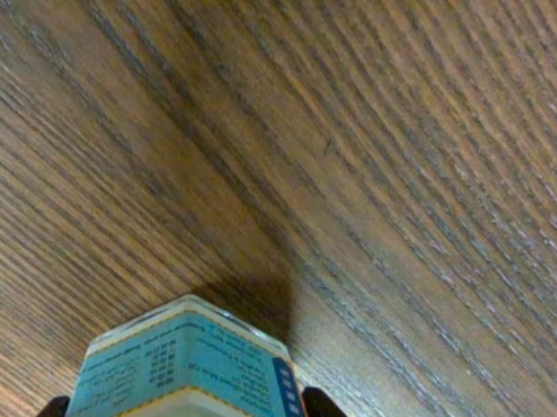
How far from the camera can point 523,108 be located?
101 mm

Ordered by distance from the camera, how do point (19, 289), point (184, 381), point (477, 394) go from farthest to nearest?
point (477, 394), point (19, 289), point (184, 381)

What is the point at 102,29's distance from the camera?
0.085 metres

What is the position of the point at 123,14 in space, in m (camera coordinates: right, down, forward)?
(-0.026, -0.033, 0.085)

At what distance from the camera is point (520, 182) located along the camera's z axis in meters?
0.105

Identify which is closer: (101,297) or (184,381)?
(184,381)

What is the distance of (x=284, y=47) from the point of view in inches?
3.58

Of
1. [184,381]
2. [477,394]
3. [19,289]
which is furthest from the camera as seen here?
[477,394]

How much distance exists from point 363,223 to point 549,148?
0.036 m

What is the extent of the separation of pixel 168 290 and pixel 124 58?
4.4 cm

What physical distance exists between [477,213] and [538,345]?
3.4 centimetres

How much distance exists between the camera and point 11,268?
0.093m

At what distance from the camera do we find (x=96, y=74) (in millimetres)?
87

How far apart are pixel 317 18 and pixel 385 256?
4.6cm

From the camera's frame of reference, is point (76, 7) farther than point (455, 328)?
No

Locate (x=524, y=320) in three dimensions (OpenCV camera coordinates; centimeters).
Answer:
(5.0, 2.3, 11.3)

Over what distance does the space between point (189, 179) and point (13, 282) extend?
41 mm

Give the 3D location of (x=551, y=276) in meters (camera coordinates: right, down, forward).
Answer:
(0.054, 0.014, 0.111)

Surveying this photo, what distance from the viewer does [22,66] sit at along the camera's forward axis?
0.276 ft

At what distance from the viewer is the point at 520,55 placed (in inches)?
3.88

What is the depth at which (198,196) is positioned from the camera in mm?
95

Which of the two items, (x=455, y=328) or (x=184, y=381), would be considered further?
(x=455, y=328)
